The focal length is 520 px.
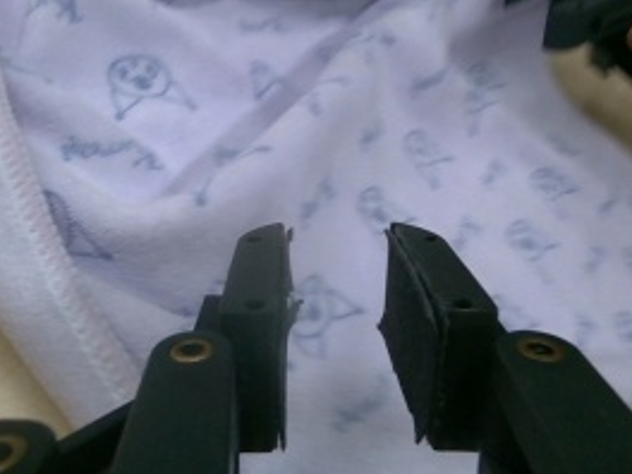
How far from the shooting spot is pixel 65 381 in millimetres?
93

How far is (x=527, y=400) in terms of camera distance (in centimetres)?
6.2

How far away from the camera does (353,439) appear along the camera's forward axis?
133 millimetres

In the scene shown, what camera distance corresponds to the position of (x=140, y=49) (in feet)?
0.595

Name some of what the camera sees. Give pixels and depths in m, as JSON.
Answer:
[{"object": "thick white hem", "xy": [5, 199], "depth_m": 0.095}]

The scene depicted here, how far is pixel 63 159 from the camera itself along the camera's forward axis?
0.142 m

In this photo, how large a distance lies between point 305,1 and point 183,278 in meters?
0.165

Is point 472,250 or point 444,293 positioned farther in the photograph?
point 472,250

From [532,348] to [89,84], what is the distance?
152mm

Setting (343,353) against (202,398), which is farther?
(343,353)

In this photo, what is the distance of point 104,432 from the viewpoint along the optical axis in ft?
0.211

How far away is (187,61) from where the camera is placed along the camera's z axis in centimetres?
19.3

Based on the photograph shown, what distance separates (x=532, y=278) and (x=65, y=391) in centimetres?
19.2

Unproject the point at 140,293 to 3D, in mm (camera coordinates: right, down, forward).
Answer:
(-45, 14, 129)

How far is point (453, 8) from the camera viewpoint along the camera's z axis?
270 millimetres

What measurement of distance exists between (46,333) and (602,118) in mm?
393

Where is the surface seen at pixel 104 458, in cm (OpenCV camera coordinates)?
(-2.7, 2.8, 6.4)

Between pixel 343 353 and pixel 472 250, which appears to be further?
pixel 472 250
